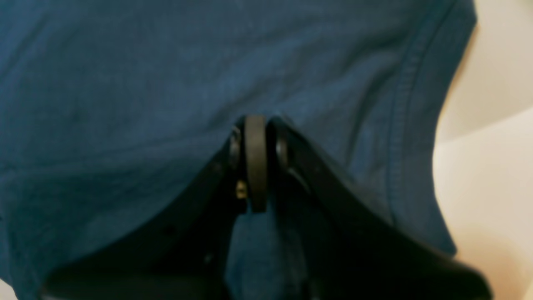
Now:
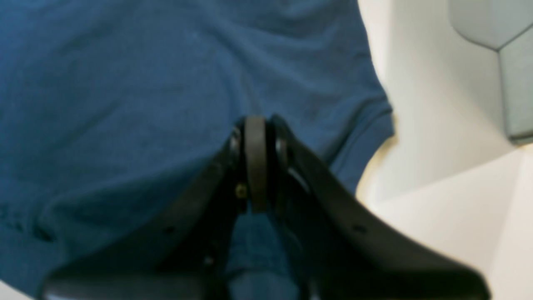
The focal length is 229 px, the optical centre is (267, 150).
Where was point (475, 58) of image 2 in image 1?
out of view
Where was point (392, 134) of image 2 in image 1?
[466, 39]
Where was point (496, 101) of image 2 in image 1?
out of view
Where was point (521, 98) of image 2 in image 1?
out of view
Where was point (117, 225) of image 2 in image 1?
[79, 184]
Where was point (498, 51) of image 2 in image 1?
out of view
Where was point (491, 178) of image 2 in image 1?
out of view
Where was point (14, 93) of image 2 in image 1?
out of view
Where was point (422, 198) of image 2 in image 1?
[504, 135]
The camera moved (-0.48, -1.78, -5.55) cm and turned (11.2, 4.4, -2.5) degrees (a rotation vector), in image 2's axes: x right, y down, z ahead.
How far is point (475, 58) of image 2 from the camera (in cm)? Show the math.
In image 1: out of view, so can't triangulate
Depth by eye ~ 23.6 cm
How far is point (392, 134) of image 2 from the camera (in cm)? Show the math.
In image 1: (466, 39)
Lens distortion: small
Without the rotation = (466, 39) rotated by (-11.2, -4.4, 2.5) degrees = (429, 102)
Parallax in x = 429 - 392 = 37 px
Pixels from centre = 429 - 267 = 162 px
Depth = (focal length * move right - pixels from centre * move ahead) / parallax = (229 * (-0.48) - 162 * (-5.55)) / 37 = (-109.92 - (-899.1)) / 37 = 789.18 / 37 = 21.3 cm
